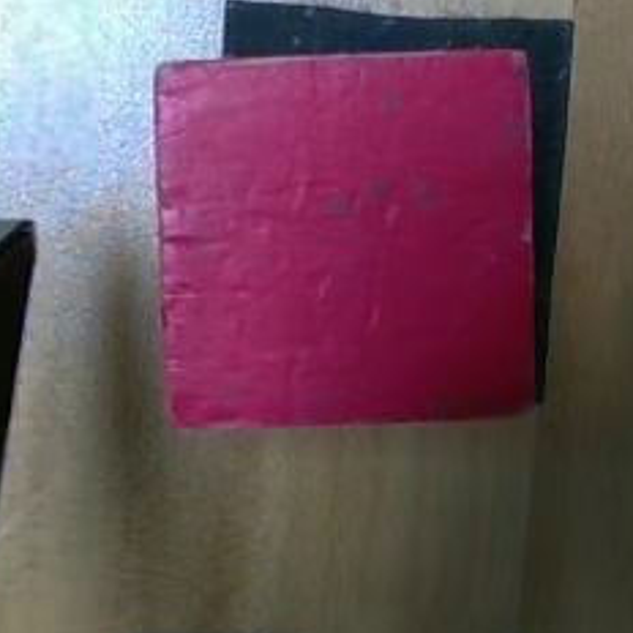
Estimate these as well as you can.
The real-world width of the red block is close to 4.0 cm.
